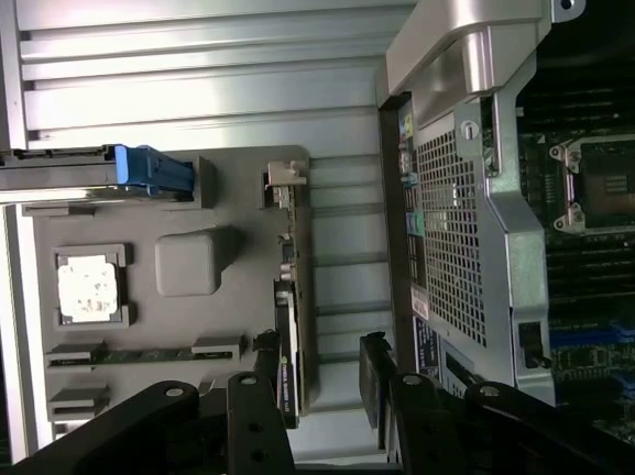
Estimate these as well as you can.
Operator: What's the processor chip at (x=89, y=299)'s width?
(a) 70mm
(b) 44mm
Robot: (b) 44mm
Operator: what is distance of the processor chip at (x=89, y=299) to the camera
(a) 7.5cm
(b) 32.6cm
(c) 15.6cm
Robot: (b) 32.6cm
